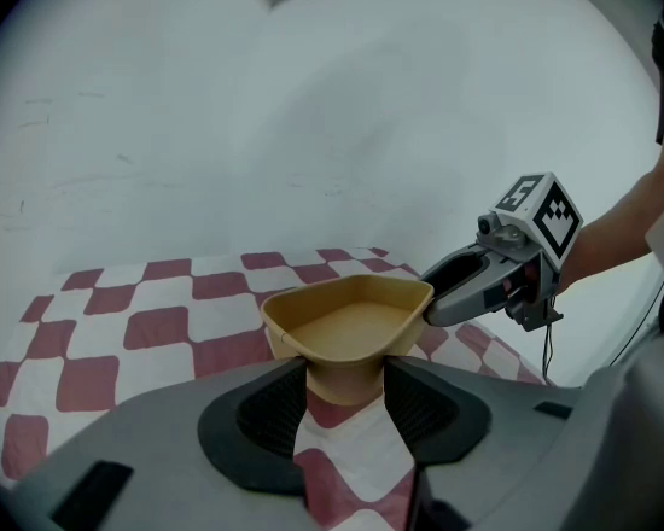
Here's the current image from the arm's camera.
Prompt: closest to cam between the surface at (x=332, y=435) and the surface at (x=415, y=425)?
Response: the surface at (x=415, y=425)

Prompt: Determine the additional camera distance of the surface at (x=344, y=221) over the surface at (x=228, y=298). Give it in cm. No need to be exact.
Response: 35 centimeters

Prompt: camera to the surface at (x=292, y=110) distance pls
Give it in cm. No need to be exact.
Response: 49 centimeters

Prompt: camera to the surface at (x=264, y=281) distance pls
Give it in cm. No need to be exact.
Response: 30 centimeters

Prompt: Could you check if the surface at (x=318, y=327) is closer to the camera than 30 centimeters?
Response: yes

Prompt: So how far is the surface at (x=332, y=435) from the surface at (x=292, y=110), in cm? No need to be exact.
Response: 76 centimeters

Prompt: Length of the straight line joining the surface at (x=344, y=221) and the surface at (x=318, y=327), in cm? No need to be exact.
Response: 50 centimeters

